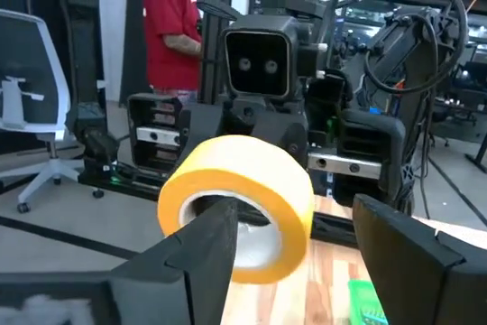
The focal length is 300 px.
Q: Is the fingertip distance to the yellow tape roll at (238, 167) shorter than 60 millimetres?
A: yes
